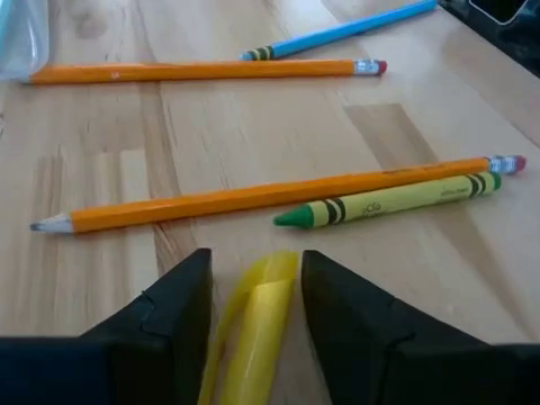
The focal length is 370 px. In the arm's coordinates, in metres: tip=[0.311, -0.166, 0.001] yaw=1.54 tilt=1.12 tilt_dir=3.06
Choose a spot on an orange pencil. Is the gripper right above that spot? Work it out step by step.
Orange pencil: at (249, 203)
Where the gripper would land: (262, 269)
Offset right in the image ~ -0.004 m
Offset up in the image ~ 0.025 m
Image right, in the arm's axes = (cos(yaw), sin(yaw)) = (cos(1.54), sin(1.54)) = (0.031, 1.000)
Image up, in the arm's axes = (-sin(yaw), cos(yaw)) = (-1.000, 0.031)
Move = offset right * image right + offset up * image up = -0.004 * (0.031, 1.000) + 0.025 * (-1.000, 0.031) = (-0.025, -0.003) m
Goal = tip + move = (0.311, -0.166) + (-0.025, -0.003) = (0.286, -0.169) m
Distance to move = sqrt((-0.025)**2 + (-0.003)**2) = 0.025 m
Lined up (within 0.02 m)? 0.025 >= 0.02, so no
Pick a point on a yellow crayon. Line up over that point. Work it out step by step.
Yellow crayon: at (253, 321)
Where the gripper would land: (262, 269)
Offset right in the image ~ -0.004 m
Offset up in the image ~ -0.018 m
Image right, in the arm's axes = (cos(yaw), sin(yaw)) = (cos(1.54), sin(1.54)) = (0.031, 1.000)
Image up, in the arm's axes = (-sin(yaw), cos(yaw)) = (-1.000, 0.031)
Move = offset right * image right + offset up * image up = -0.004 * (0.031, 1.000) + (-0.018) * (-1.000, 0.031) = (0.018, -0.005) m
Goal = tip + move = (0.311, -0.166) + (0.018, -0.005) = (0.329, -0.171) m
Distance to move = sqrt(0.018**2 + (-0.005)**2) = 0.019 m
Lined up before moving (within 0.02 m)? 0.019 < 0.02, so yes
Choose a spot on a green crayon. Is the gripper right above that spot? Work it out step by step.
Green crayon: at (389, 201)
Where the gripper would land: (262, 269)
Offset right in the image ~ 0.046 m
Offset up in the image ~ 0.027 m
Image right, in the arm's axes = (cos(yaw), sin(yaw)) = (cos(1.54), sin(1.54)) = (0.031, 1.000)
Image up, in the arm's axes = (-sin(yaw), cos(yaw)) = (-1.000, 0.031)
Move = offset right * image right + offset up * image up = 0.046 * (0.031, 1.000) + 0.027 * (-1.000, 0.031) = (-0.026, 0.047) m
Goal = tip + move = (0.311, -0.166) + (-0.026, 0.047) = (0.285, -0.119) m
Distance to move = sqrt((-0.026)**2 + 0.047**2) = 0.054 m
Lined up (within 0.02 m)? 0.054 >= 0.02, so no
